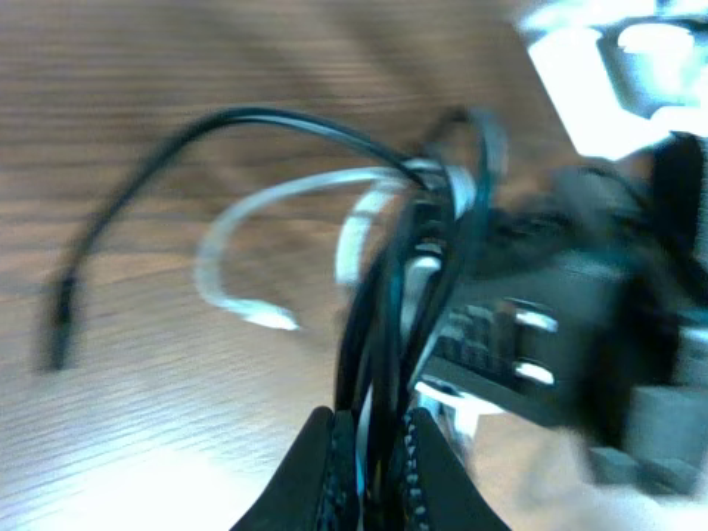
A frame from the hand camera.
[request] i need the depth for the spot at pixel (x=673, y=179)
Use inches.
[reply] About 5.1 inches.
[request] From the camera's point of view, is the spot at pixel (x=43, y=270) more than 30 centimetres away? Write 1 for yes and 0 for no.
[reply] 0
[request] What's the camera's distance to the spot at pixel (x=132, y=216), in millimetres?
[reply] About 257 millimetres.
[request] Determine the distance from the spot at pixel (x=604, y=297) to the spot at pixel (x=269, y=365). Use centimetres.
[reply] About 20.0 centimetres.
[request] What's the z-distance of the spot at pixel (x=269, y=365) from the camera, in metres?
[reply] About 0.277 metres.
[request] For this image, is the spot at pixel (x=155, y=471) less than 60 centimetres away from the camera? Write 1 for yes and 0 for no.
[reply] 1
